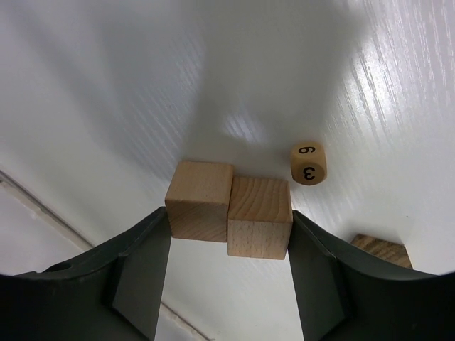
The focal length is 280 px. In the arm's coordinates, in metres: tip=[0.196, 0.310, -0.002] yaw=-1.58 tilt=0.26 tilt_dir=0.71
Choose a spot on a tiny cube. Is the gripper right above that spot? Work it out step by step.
Tiny cube: pixel (197, 195)
Going straight down, the gripper lands at: (227, 214)
Error right in the picture ≈ -0.012 m
Error up in the picture ≈ 0.021 m
Picture right, in the arm's axes = (cos(yaw), sin(yaw)) = (cos(-1.58), sin(-1.58)) = (-0.009, -1.000)
Picture up, in the arm's axes = (-sin(yaw), cos(yaw)) = (1.000, -0.009)
Move = error right × picture right + error up × picture up = -0.012 × (-0.009, -1.000) + 0.021 × (1.000, -0.009) = (0.021, 0.012) m
Goal = tip + move = (0.196, 0.310) + (0.021, 0.012) = (0.217, 0.322) m
Length of the move = √(0.021² + 0.012²) = 0.024 m
Lined up (within 0.02 m)? 0.024 ≥ 0.02, so no
